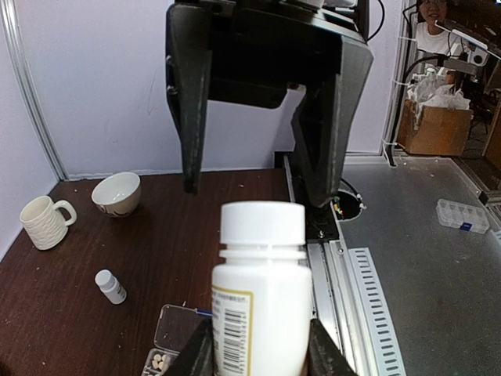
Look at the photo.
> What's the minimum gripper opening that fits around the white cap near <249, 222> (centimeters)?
about 1.3 cm
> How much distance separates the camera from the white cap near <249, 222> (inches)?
about 3.0 in
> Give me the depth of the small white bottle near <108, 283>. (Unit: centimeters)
about 34.1 cm
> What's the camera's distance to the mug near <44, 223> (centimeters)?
about 43.2 cm
